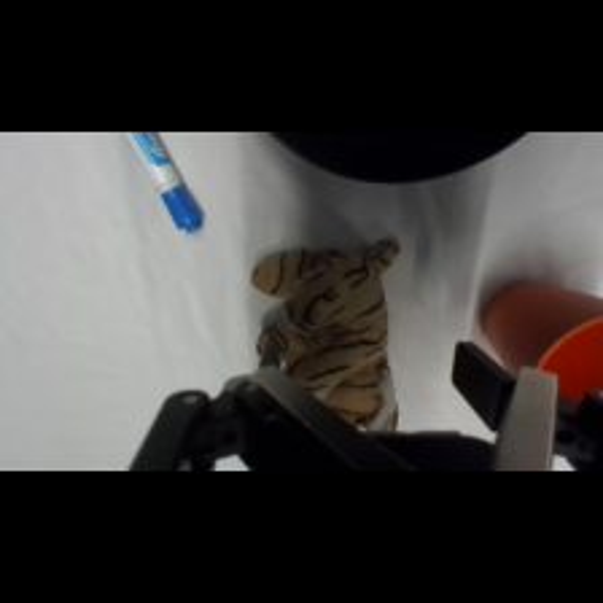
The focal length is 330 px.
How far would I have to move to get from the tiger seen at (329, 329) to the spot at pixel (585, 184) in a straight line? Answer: 18.8 cm
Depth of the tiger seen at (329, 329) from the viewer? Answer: 20.5 cm
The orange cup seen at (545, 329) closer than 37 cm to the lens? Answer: yep
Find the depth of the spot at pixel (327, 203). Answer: 21.9 cm
